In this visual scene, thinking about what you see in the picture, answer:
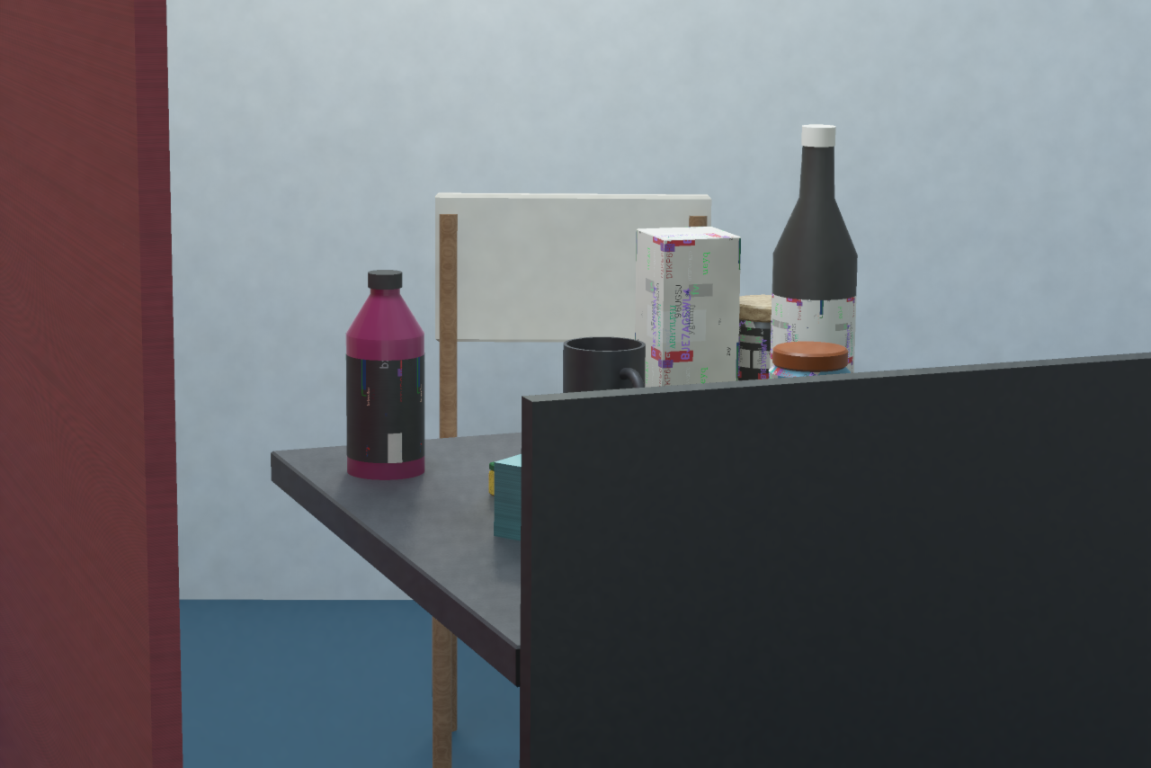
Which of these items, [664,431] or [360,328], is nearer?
[664,431]

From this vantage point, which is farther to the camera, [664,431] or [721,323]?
[721,323]

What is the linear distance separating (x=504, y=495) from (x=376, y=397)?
23.0 cm

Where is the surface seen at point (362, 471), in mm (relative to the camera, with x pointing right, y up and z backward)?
(-185, -76, -2195)

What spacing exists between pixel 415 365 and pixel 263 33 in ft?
7.925

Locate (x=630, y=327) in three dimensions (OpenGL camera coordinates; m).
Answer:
(0.085, 0.086, -3.863)

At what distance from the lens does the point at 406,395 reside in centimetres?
218.4

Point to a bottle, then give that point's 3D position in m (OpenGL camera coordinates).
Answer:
[385,385], at (-0.164, -0.001, -2.175)

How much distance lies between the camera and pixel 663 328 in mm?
2281

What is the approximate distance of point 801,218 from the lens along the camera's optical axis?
7.355ft

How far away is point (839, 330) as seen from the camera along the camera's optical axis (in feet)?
7.372

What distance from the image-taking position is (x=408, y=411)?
2.187m

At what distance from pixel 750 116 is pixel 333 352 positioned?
871 mm

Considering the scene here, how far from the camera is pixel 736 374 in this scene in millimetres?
2312

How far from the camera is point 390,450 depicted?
86.10 inches

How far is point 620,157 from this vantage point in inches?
178.98

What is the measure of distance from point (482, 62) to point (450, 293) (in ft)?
2.638

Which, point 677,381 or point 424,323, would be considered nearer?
point 677,381
